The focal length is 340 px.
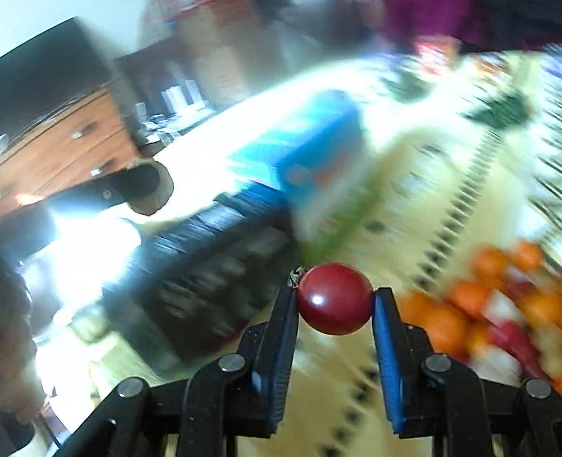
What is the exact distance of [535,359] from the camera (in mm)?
193

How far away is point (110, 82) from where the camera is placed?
59.14 inches

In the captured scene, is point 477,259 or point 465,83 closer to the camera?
point 477,259

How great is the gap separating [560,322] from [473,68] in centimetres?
91.0

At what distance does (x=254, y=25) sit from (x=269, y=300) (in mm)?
1930

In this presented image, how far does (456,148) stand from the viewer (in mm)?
491

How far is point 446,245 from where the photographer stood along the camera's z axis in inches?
13.87

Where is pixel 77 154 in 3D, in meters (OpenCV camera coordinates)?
(-0.867, -0.297, 1.207)

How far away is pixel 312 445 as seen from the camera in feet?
0.750

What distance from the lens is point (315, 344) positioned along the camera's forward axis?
0.309 meters

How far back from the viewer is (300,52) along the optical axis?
77.56 inches

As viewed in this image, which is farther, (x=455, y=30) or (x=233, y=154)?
(x=455, y=30)

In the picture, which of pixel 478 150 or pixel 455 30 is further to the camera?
pixel 455 30

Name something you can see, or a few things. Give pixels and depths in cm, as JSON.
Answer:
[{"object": "small round red fruit", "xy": [334, 299], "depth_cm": 10.8}, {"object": "dark box", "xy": [210, 276], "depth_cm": 27.1}]

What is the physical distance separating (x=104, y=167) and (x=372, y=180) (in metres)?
1.259

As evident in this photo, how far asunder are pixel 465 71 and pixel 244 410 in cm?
105.3

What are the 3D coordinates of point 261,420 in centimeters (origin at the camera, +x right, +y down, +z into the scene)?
(-0.6, 4.3, 6.7)

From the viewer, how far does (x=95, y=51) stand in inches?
53.09
